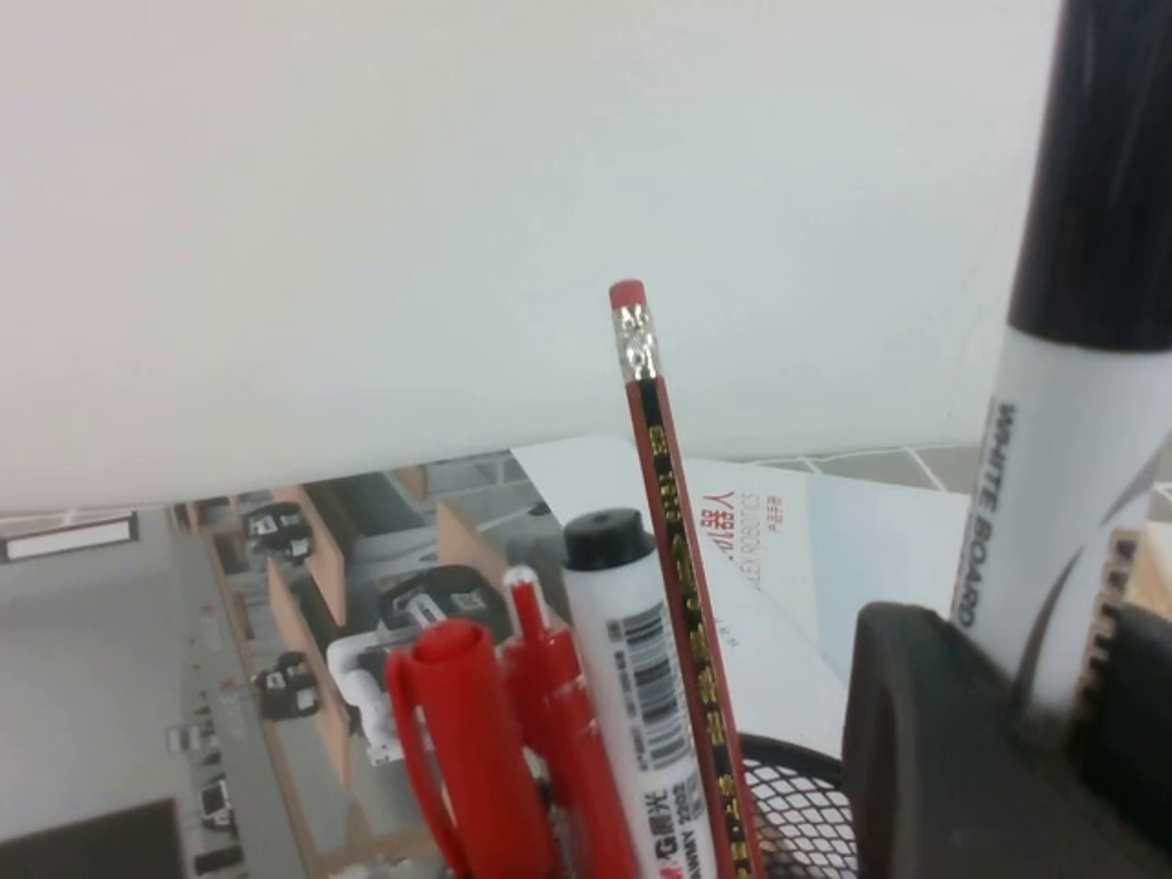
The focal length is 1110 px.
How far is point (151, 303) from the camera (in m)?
0.385
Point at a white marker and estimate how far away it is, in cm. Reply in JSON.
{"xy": [616, 594], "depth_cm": 17.7}
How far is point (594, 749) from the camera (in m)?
0.182
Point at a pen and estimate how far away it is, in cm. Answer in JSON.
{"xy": [1075, 429], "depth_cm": 8.9}
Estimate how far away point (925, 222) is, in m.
0.434
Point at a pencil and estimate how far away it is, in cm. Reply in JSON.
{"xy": [693, 623], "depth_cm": 19.3}
